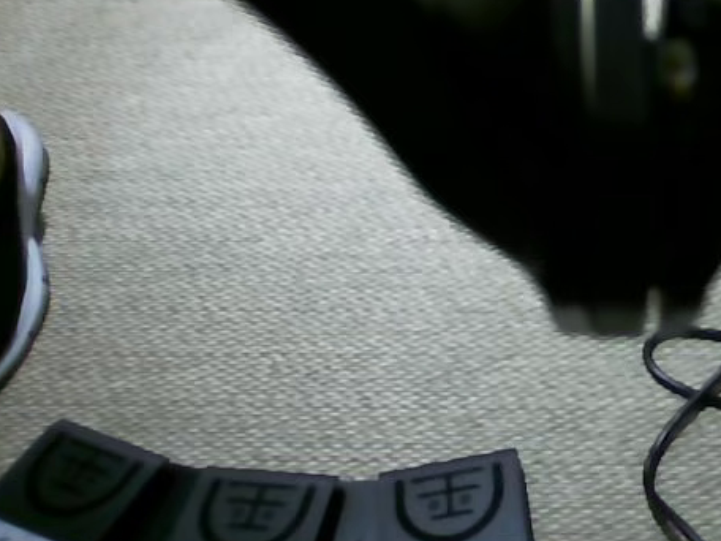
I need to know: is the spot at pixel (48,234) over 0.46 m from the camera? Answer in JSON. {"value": true}
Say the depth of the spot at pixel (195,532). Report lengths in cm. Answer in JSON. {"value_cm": 60.5}
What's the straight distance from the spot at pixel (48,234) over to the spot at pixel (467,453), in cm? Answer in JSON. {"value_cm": 42.2}
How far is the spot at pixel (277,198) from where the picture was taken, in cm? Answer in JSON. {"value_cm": 79.8}
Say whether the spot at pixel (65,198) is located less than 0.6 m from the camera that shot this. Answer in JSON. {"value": false}
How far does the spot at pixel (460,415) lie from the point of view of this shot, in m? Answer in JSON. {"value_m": 0.643}
